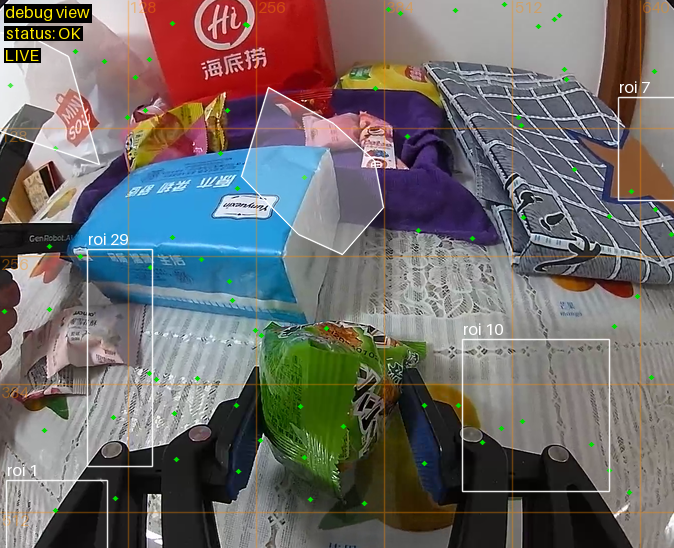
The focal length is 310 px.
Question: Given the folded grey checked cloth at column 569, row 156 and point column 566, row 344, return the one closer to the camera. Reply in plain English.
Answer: Comparing the folded grey checked cloth at column 569, row 156 and point column 566, row 344, the smaller distance from the camera belongs to point column 566, row 344.

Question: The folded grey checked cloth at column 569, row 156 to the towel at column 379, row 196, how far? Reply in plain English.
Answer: The straight-line distance between the folded grey checked cloth at column 569, row 156 and the towel at column 379, row 196 is 21 centimeters.

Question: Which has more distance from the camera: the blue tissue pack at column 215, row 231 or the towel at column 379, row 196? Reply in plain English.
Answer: Measured from the camera, the farther of the towel at column 379, row 196 and the blue tissue pack at column 215, row 231 is the towel.

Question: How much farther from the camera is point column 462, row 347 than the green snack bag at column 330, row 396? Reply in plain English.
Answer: Compared with the green snack bag at column 330, row 396, point column 462, row 347 is farther from the lens by 6 centimeters.

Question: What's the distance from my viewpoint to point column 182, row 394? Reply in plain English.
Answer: From the lens, point column 182, row 394 is about 13 centimeters away.

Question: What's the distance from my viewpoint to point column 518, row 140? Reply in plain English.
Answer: The distance from the camera to point column 518, row 140 is 21 centimeters.

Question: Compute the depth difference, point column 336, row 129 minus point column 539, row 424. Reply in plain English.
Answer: Measured from the camera, point column 336, row 129 sits behind point column 539, row 424 by 15 centimeters.

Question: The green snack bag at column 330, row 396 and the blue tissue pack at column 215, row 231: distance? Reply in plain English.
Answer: Measured point to point, the green snack bag at column 330, row 396 and the blue tissue pack at column 215, row 231 are 8 centimeters apart.

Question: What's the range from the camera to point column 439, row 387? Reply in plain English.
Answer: Relative to the camera, point column 439, row 387 sits at a depth of 12 centimeters.

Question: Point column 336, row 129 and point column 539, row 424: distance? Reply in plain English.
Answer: Measured in 3D, the distance from point column 336, row 129 to point column 539, row 424 is 26 centimeters.

